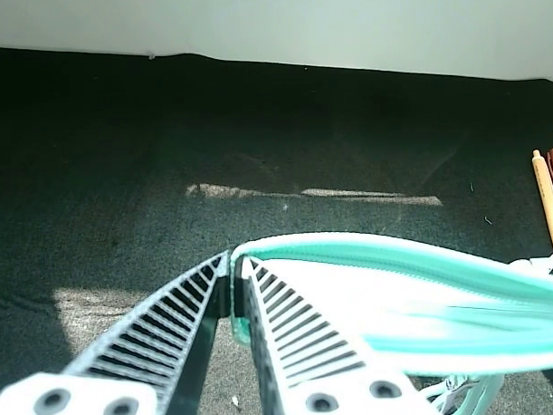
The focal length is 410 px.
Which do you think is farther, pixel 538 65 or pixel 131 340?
pixel 538 65

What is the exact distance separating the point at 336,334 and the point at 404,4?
0.421m

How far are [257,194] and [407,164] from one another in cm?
13.4

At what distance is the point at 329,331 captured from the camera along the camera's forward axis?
0.096 metres

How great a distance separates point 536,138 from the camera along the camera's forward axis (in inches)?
14.62

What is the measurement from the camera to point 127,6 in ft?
1.454

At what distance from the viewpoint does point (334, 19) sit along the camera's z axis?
430mm

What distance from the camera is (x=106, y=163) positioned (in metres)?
0.371

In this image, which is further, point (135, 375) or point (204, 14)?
point (204, 14)

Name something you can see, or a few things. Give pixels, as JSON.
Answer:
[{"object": "teal-and-white pouch", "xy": [389, 287]}]

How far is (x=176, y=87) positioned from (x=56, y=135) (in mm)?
123

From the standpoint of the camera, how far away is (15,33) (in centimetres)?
46.6

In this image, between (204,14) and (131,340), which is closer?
(131,340)

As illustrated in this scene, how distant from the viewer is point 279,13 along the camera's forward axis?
0.432 meters

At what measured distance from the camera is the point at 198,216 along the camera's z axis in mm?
342

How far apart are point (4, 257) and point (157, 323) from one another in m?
0.302

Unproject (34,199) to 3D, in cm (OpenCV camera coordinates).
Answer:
(-21.0, -0.7, 35.5)

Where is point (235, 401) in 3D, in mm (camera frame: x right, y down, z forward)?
(-27, 131, 276)
